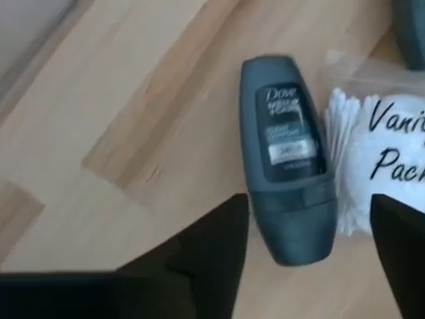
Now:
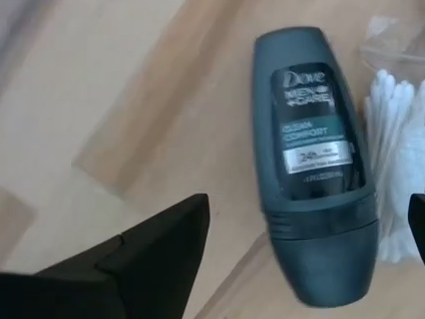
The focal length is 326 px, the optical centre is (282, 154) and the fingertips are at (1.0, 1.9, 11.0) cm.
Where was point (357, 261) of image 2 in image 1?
[322, 229]
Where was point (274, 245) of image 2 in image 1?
[257, 217]
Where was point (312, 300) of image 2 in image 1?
[287, 260]
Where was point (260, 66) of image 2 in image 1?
[246, 84]
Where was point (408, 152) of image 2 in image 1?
[357, 149]
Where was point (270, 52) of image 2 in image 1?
[254, 74]
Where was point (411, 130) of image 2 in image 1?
[358, 133]
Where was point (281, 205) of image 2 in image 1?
[265, 187]
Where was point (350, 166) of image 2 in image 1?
[316, 157]
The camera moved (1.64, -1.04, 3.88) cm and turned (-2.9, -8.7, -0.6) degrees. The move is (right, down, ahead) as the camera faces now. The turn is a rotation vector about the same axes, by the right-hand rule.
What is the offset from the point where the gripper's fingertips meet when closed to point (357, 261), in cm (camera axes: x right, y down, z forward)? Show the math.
Match in image 1: (322, 229)
Lens distortion: small
With the camera's turn undone = (322, 229) rotated by (2.9, 8.7, 0.6) degrees = (372, 214)
Parallax in y = 214 - 261 = -47 px
Pixels from centre = 214 - 154 = 60 px
Depth = (focal length × move down - pixels from centre × move ahead) / parallax = (326 × (-1.04) - 60 × 3.88) / (-47) = (-339.04 - 232.8) / (-47) = -571.84 / (-47) = 12.2 cm
Right of the camera = (x - centre x) × depth / focal length = (357 - 282) × 12.2 / 326 = 2.8 cm
Down from the camera = (y - centre y) × depth / focal length = (261 - 154) × 12.2 / 326 = 4.0 cm
From the fingertips = (right, down, depth) - fingertips = (2.8, 4.0, 12.2) - (1.0, 1.9, 11.0) = (1.8, 2.1, 1.2) cm
Is that point where the fingertips would close? no
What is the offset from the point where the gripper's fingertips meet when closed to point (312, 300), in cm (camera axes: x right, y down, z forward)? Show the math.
Match in image 1: (287, 260)
Lens distortion: small
With the camera's turn undone = (287, 260) rotated by (2.9, 8.7, 0.6) degrees = (336, 244)
Parallax in y = 244 - 300 = -56 px
Pixels from centre = 244 - 154 = 90 px
Depth = (focal length × move down - pixels from centre × move ahead) / parallax = (326 × (-1.04) - 90 × 3.88) / (-56) = (-339.04 - 349.2) / (-56) = -688.24 / (-56) = 12.3 cm
Right of the camera = (x - centre x) × depth / focal length = (312 - 282) × 12.3 / 326 = 1.1 cm
Down from the camera = (y - centre y) × depth / focal length = (300 - 154) × 12.3 / 326 = 5.5 cm
From the fingertips = (right, down, depth) - fingertips = (1.1, 5.5, 12.3) - (1.0, 1.9, 11.0) = (0.1, 3.6, 1.3) cm
Is that point where the fingertips would close? no
